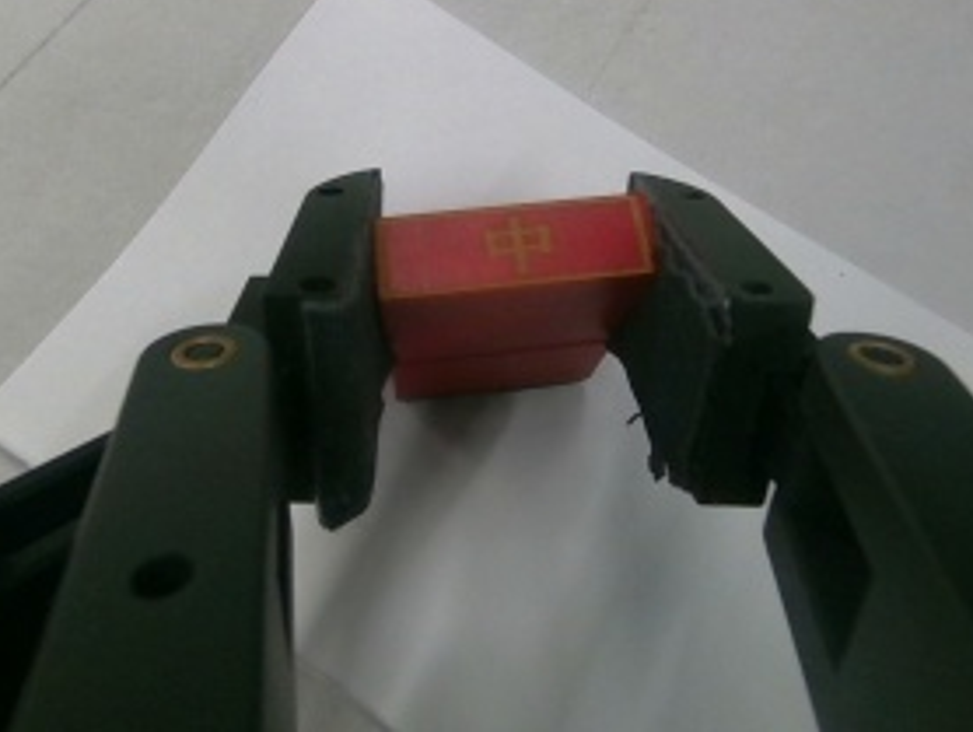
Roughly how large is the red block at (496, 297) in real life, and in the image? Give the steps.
Real size ≈ 3.4 cm
Edges: (384, 309), (649, 283)
Size in pixels = √((649 − 384)² + (309 − 283)²) = 266 px
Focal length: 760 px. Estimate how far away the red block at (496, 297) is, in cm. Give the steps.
Depth = focal length × real size ÷ size in pixels = 760 × 3.4 ÷ 266 = 9.7 cm
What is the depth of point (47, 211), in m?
0.131
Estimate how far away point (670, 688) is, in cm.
11.2
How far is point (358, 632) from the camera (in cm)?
11.2
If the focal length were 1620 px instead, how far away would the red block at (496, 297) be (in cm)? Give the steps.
Depth = focal length × real size ÷ size in pixels = 1620 × 3.4 ÷ 266 = 20.7 cm
